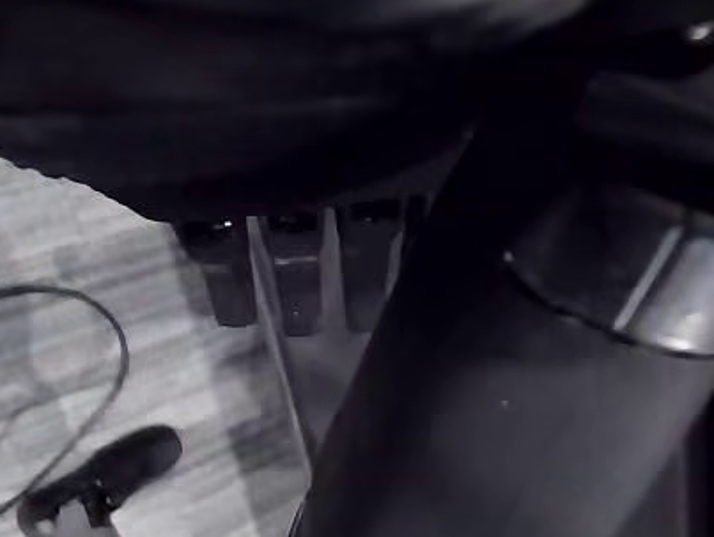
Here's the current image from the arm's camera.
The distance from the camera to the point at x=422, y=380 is 5 cm.
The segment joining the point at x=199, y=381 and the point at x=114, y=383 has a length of 11 cm.
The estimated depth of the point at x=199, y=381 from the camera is 70 cm.
